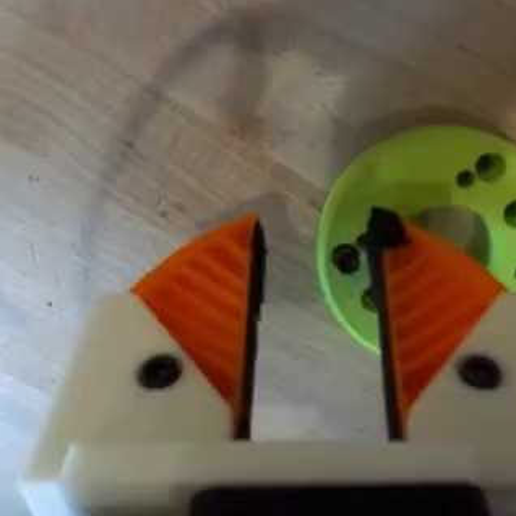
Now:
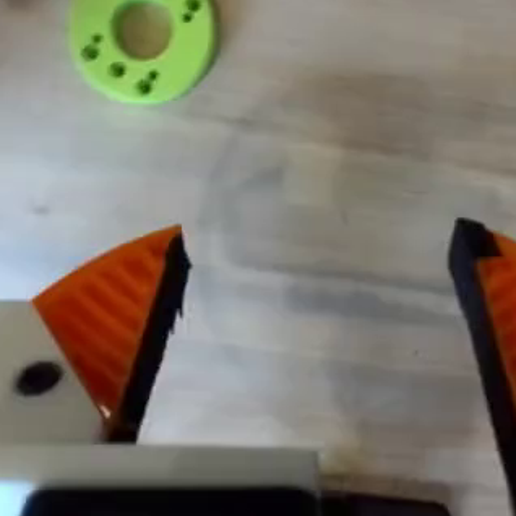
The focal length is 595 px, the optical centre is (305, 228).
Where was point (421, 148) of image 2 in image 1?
out of view
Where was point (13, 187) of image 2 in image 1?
hidden
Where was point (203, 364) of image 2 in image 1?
out of view
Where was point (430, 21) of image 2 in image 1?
out of view
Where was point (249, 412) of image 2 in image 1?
out of view
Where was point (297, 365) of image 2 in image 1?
out of view
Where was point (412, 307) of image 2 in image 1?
out of view
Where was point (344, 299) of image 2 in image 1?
out of view
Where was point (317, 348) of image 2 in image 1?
out of view
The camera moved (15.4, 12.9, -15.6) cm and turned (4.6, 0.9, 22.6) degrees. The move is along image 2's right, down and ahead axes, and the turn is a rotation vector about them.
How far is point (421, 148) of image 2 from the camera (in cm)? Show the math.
Same point in image 1: out of view, so can't triangulate
Depth ~ 40.7 cm
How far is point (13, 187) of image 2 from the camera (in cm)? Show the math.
Same point in image 1: hidden, so can't triangulate
Depth ~ 39.4 cm
